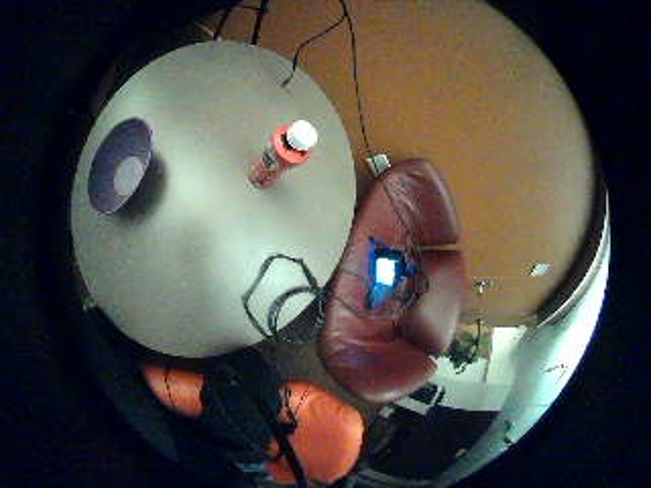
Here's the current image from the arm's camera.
If you measured straight from the spot at pixel column 428, row 171 to the spot at pixel column 289, row 297 with a ruler, what would you get? Answer: ~731 millimetres.
The spot at pixel column 198, row 202 and the spot at pixel column 359, row 149: which is further from the camera? Answer: The spot at pixel column 359, row 149.
From where this photo was taken, how far away is the spot at pixel column 395, row 285? Answer: ~559 millimetres.
How far does the spot at pixel column 371, row 348 lie from the point of view of this shot? Answer: ~401 millimetres.
